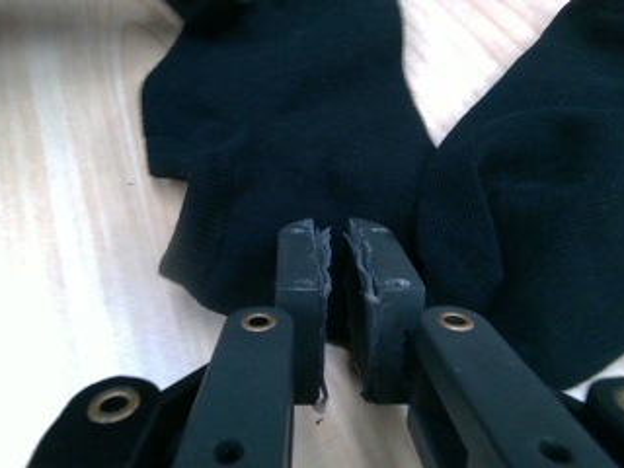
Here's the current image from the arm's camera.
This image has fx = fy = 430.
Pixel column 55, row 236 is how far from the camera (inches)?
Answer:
5 in
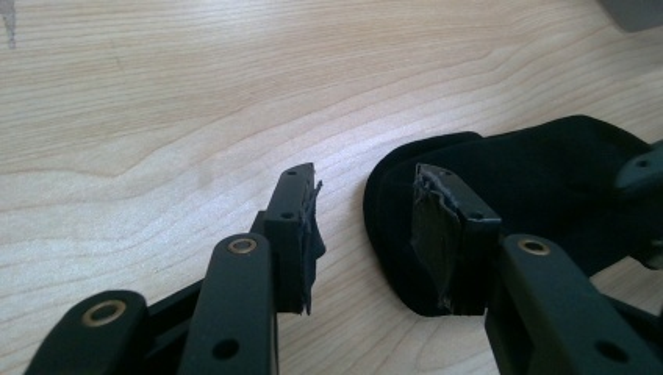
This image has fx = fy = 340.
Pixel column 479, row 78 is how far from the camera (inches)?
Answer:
8 in
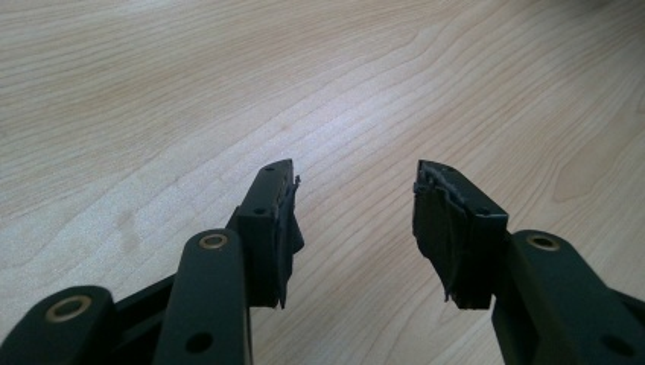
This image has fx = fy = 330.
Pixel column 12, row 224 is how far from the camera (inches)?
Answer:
5 in
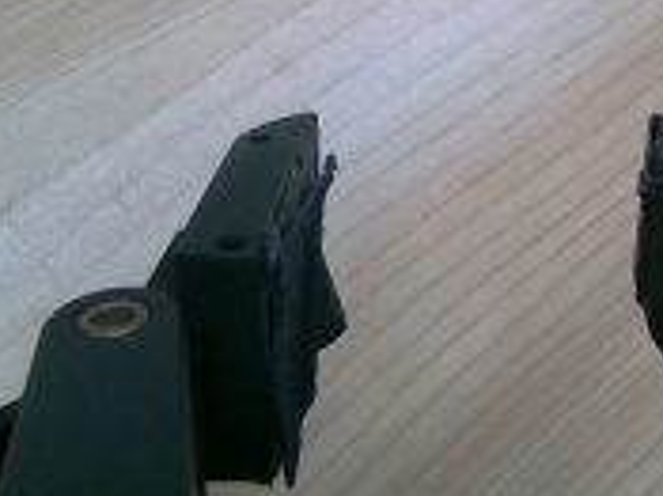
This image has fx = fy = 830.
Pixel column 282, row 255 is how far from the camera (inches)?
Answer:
3 in
